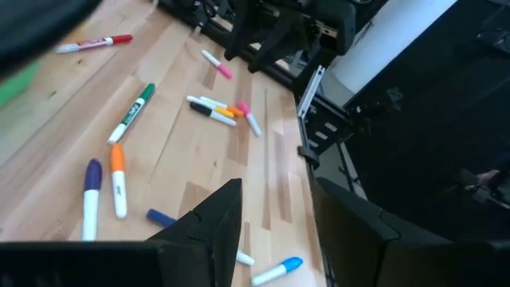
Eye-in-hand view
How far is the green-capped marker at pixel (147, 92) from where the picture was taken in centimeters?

38.2 centimetres

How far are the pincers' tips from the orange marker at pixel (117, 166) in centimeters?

23.5 centimetres

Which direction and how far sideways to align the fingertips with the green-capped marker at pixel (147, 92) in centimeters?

left by 17.3 centimetres

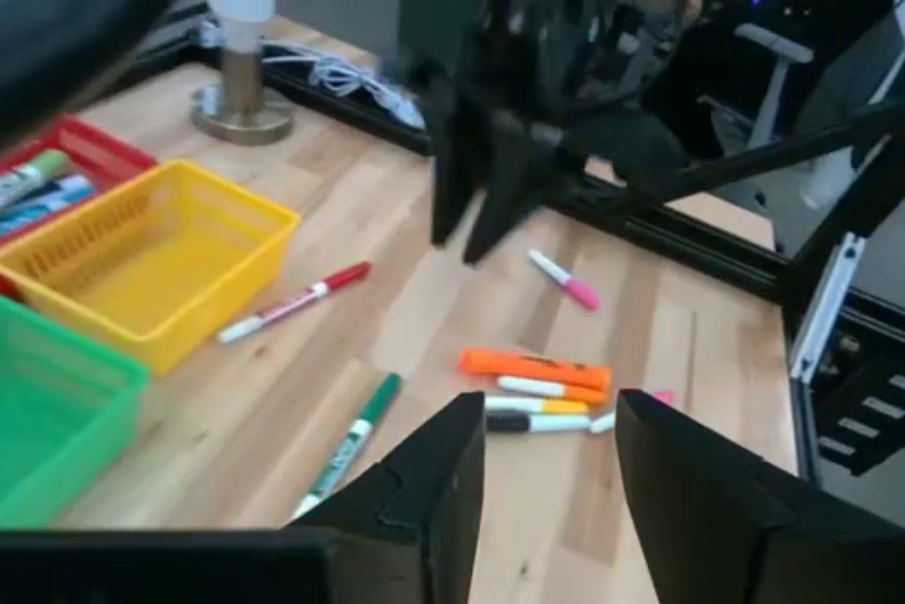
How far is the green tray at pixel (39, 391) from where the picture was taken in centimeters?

33.8 centimetres

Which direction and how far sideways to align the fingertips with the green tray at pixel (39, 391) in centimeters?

left by 29.1 centimetres

